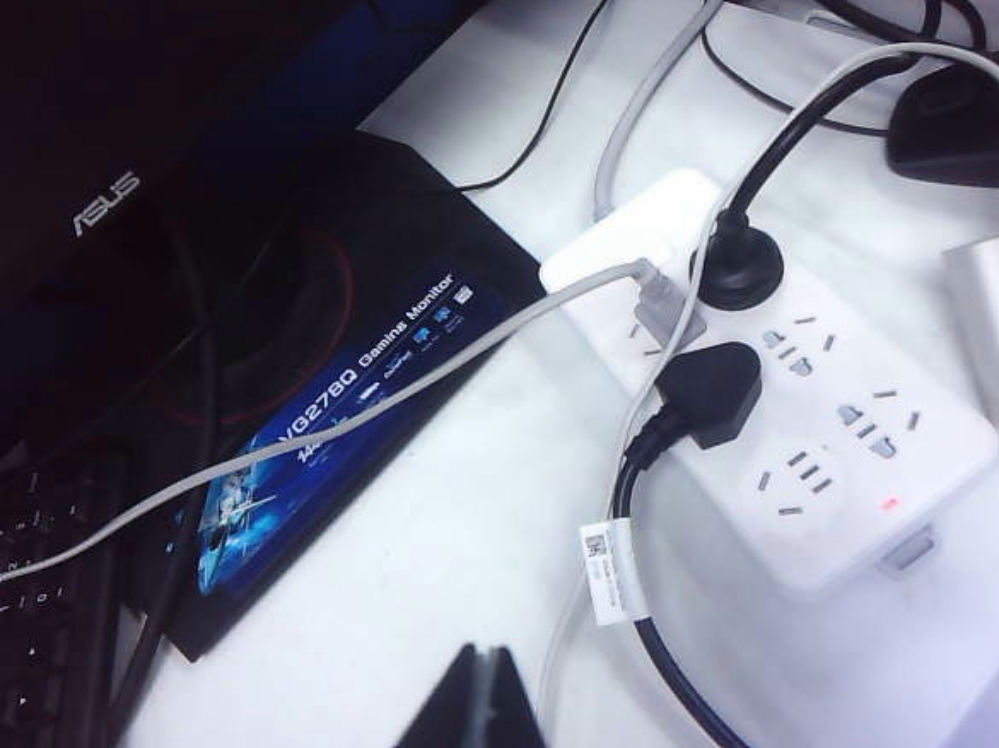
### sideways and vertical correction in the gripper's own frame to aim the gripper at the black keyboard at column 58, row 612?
20.9 centimetres left, 18.5 centimetres down.

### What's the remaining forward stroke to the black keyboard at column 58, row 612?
About 16.9 centimetres.

